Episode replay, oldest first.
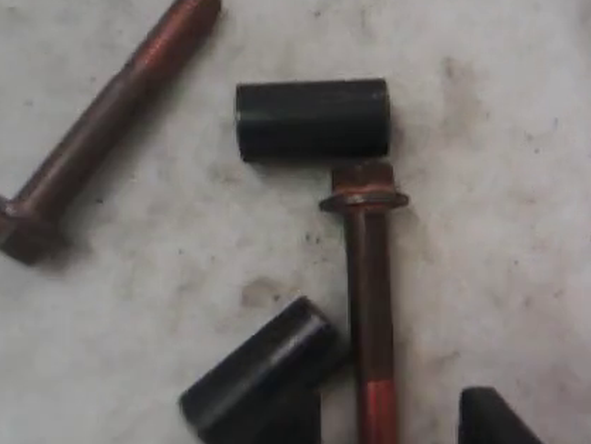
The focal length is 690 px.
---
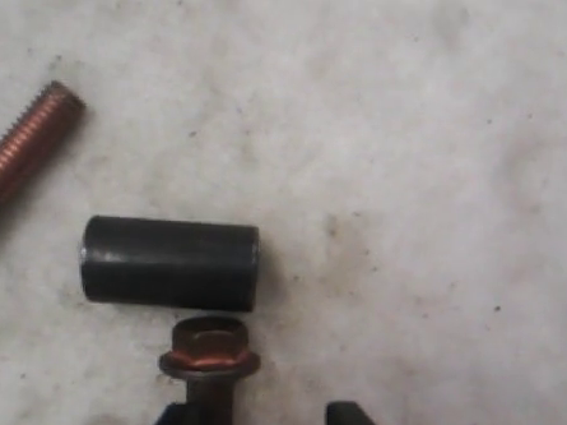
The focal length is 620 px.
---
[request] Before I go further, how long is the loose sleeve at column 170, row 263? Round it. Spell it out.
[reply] Three centimetres.
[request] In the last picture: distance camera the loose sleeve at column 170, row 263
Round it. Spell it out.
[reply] Twelve centimetres.
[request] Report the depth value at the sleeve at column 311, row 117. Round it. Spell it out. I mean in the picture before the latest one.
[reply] Fifteen centimetres.
